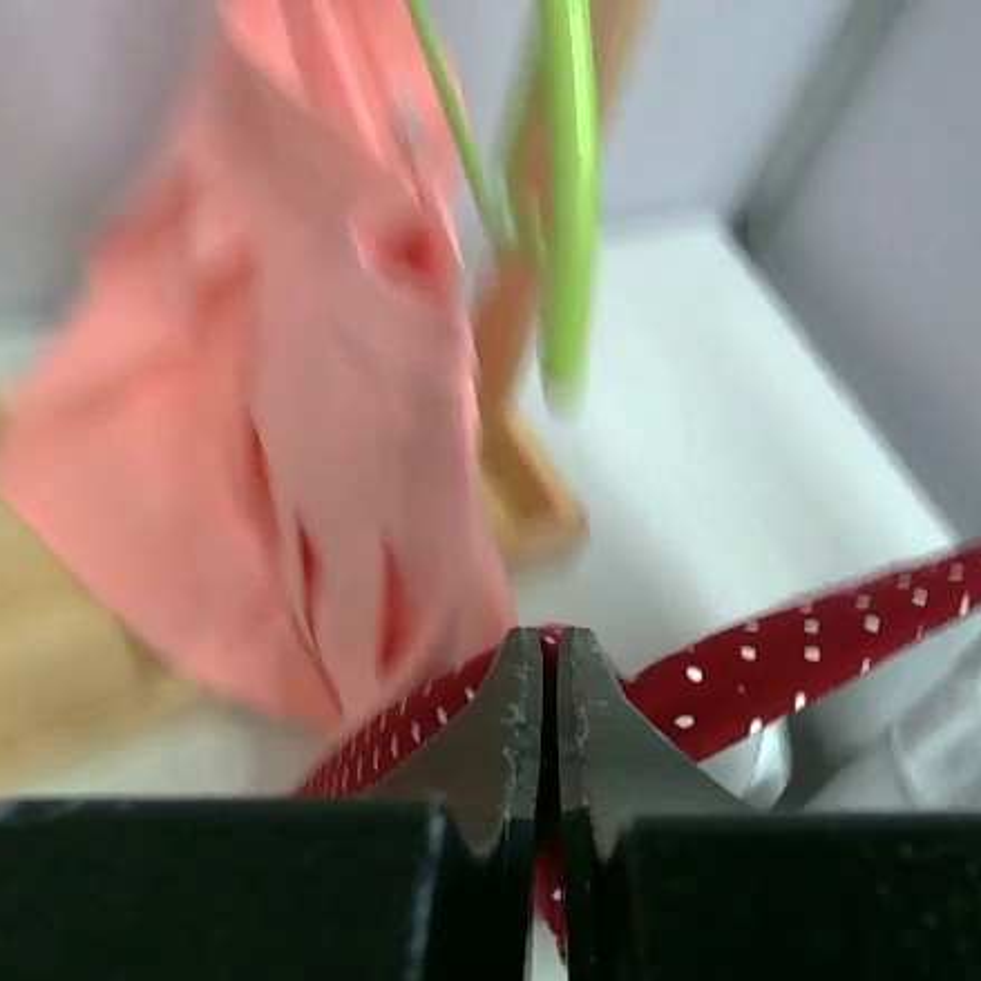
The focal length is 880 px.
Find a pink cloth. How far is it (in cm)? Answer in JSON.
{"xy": [273, 459], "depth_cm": 41.9}
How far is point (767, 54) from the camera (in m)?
0.749
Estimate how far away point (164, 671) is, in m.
0.467
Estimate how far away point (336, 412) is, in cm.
33.6
